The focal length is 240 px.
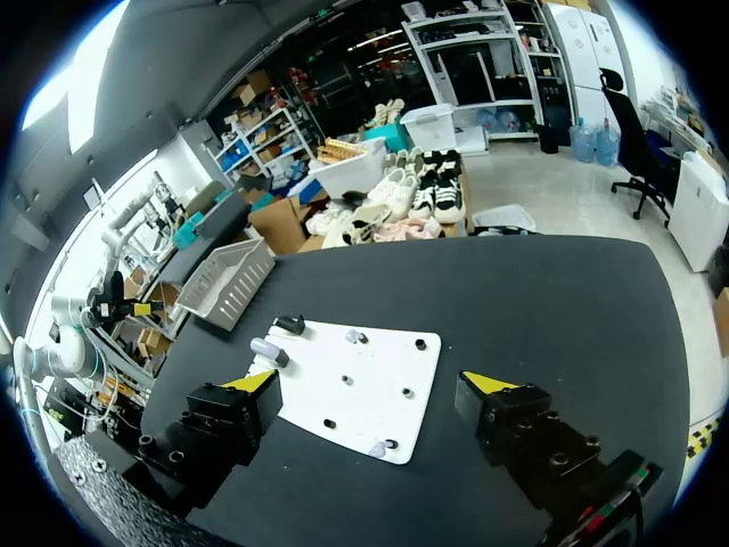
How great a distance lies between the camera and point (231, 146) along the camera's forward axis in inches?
135.69

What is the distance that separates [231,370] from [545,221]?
5.863 feet

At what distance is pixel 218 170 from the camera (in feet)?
12.479

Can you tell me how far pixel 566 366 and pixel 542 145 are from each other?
109.73 inches

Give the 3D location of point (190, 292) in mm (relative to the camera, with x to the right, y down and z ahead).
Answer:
(-594, 20, 639)

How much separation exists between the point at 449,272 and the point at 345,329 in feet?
0.572

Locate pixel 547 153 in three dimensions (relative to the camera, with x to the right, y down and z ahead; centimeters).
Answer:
(192.7, -144.3, 177.5)

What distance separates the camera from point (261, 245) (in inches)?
21.37

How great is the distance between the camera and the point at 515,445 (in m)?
0.048

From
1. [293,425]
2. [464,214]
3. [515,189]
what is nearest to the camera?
[293,425]

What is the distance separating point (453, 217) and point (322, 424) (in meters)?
0.746

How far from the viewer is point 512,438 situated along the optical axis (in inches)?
1.97

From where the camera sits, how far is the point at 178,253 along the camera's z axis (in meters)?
1.755

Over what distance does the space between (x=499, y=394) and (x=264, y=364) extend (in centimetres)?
37.7

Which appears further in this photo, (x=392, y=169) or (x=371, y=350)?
(x=392, y=169)

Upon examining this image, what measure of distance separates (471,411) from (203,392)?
101 millimetres

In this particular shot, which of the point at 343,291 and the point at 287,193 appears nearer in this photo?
the point at 343,291

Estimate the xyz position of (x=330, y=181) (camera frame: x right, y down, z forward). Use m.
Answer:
(-0.214, -0.579, 1.232)

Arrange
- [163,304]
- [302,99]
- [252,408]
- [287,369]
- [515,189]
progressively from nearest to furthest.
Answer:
[252,408] < [287,369] < [515,189] < [163,304] < [302,99]

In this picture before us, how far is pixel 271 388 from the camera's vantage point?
0.090 metres

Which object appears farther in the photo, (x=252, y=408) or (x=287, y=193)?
(x=287, y=193)

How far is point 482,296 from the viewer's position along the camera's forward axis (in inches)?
11.59

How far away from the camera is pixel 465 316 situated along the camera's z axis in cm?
28.8
